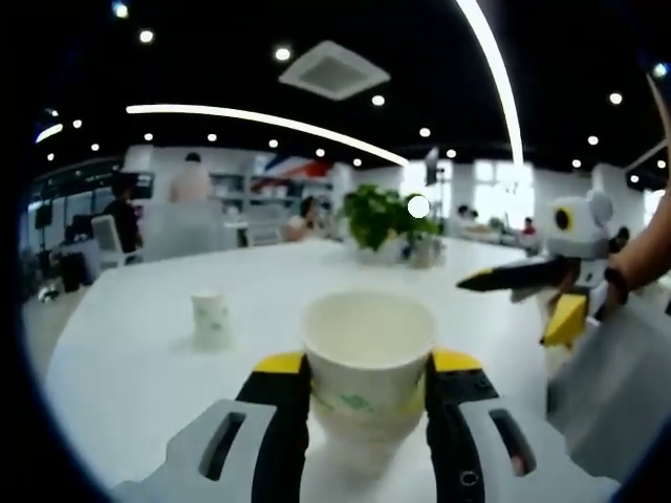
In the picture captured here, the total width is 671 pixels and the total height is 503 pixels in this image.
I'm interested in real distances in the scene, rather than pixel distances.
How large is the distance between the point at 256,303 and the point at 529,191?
5.71 m

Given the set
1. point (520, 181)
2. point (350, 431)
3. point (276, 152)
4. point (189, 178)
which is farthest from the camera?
point (276, 152)

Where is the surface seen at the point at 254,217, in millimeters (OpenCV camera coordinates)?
(-1421, -548, 2797)

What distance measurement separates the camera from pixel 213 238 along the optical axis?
929 mm

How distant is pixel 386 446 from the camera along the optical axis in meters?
0.09

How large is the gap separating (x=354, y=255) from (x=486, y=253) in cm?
86.7

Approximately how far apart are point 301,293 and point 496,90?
3595 mm

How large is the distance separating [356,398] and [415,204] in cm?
78.1

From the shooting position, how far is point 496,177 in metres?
4.42

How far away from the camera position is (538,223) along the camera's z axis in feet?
12.59

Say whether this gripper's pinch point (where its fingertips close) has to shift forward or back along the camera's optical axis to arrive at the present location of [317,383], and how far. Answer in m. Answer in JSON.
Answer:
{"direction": "back", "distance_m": 0.034}

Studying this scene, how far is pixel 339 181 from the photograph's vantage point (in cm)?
619.0

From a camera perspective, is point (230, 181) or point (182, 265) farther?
point (230, 181)

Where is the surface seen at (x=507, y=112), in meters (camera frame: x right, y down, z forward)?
(2.018, -1.948, 2.012)

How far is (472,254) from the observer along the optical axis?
1161 mm

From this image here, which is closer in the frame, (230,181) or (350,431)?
(350,431)

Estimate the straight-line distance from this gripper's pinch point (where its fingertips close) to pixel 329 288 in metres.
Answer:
0.44

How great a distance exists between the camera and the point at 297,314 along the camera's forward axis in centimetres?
40.5

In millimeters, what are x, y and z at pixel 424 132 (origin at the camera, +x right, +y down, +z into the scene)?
(1250, -2358, 3616)

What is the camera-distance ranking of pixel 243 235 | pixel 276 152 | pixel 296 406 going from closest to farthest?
pixel 296 406 → pixel 243 235 → pixel 276 152

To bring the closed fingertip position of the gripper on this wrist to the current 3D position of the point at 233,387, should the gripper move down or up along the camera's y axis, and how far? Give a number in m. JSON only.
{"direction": "down", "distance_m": 0.101}

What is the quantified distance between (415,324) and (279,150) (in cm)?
600.9

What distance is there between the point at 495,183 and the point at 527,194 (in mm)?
873

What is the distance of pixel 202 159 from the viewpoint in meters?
3.70

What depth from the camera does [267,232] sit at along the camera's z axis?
9.296 ft

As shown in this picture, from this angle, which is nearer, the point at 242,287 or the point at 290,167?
the point at 242,287

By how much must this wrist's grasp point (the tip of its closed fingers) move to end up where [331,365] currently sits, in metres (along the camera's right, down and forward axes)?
(-0.008, -0.008, -0.044)
